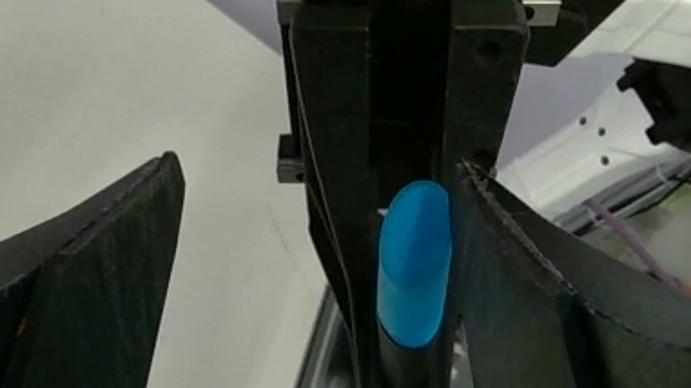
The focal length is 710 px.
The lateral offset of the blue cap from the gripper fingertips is 2.2 cm right.
